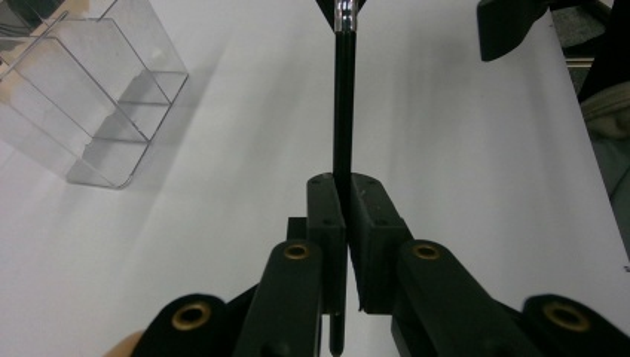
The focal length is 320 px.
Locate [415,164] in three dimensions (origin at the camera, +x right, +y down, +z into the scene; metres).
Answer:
(0.067, -0.010, 0.215)

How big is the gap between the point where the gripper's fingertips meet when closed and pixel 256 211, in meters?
0.110

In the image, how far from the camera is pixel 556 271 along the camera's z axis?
0.555 feet

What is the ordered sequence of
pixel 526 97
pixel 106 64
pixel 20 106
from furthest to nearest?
pixel 526 97 → pixel 106 64 → pixel 20 106

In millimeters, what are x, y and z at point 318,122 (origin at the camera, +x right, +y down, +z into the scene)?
(3, -43, 246)

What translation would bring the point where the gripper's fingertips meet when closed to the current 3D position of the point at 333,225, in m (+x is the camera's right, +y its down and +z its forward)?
(-0.005, 0.003, -0.040)

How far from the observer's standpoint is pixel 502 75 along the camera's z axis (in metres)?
0.248

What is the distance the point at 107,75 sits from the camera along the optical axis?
0.211 m

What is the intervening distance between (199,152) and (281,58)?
0.116m

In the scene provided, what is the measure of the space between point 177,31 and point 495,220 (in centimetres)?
34.5

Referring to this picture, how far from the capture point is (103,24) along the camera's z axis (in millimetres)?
203

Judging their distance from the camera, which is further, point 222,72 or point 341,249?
point 222,72

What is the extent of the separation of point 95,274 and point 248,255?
0.328 ft

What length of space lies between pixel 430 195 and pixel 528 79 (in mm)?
131

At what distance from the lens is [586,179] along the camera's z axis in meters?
0.194

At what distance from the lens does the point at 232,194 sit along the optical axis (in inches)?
8.72

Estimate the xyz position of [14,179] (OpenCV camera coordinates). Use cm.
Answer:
(-24.1, 0.0, 25.7)

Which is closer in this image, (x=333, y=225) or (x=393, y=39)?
(x=333, y=225)

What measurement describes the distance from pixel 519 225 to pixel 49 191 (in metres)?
0.328

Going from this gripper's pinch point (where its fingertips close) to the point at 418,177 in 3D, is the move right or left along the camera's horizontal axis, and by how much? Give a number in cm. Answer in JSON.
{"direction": "right", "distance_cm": 5.7}

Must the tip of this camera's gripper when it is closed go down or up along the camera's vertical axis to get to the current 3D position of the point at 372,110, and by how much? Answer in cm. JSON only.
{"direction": "up", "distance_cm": 5.9}

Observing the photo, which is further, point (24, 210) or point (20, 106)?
point (24, 210)

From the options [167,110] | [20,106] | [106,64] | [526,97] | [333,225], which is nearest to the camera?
[333,225]

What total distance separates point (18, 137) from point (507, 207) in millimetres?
301

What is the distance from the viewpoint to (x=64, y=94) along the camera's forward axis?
186 mm

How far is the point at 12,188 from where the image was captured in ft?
0.825

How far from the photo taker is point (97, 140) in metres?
0.211
